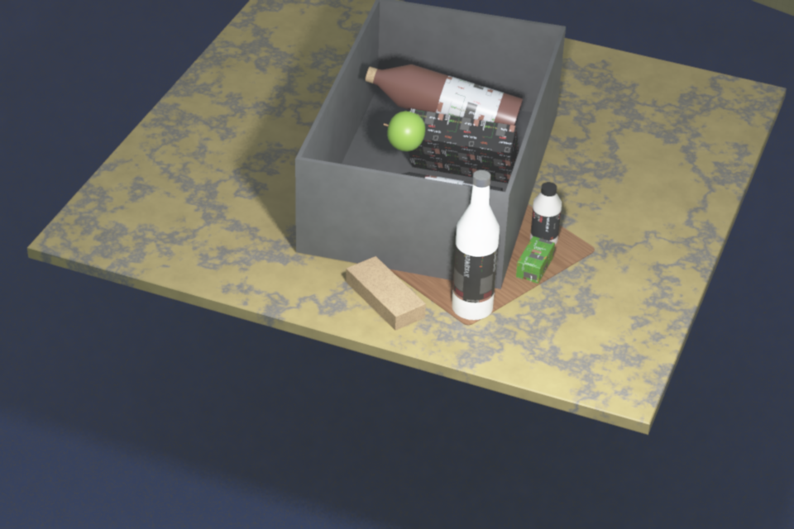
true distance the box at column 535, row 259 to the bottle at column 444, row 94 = 0.40 m.
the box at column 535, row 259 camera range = 3.37 m.
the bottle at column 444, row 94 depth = 3.54 m.
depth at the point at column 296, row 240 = 3.42 m.
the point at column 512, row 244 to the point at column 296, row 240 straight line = 0.41 m.
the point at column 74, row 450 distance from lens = 4.18 m.
